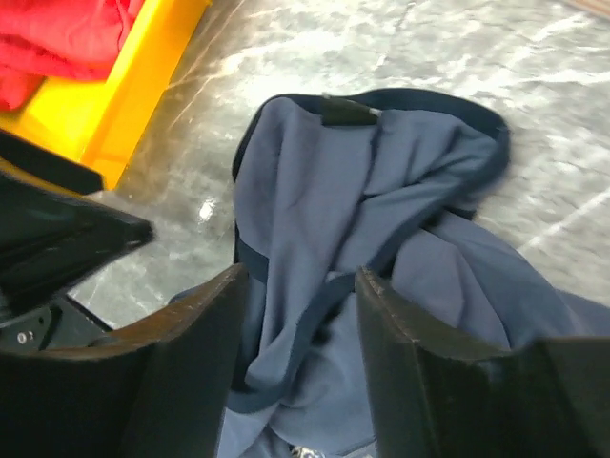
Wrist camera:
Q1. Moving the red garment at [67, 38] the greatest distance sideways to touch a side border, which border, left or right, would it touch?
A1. Right.

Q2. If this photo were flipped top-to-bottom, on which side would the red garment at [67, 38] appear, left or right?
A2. Left.

